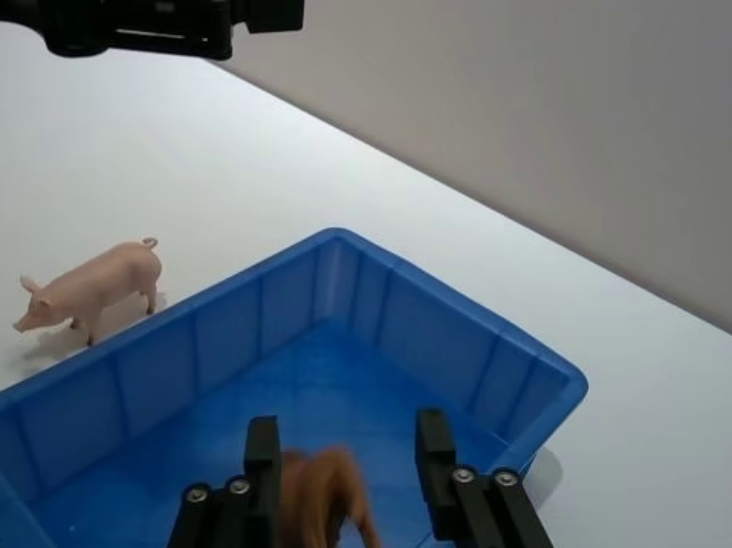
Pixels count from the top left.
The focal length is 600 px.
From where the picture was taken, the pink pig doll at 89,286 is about 13.7 inches away.
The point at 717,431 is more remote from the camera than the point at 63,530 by 4.6 inches.
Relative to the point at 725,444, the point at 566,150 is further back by 5.2 inches.
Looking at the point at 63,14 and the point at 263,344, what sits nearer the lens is the point at 63,14.
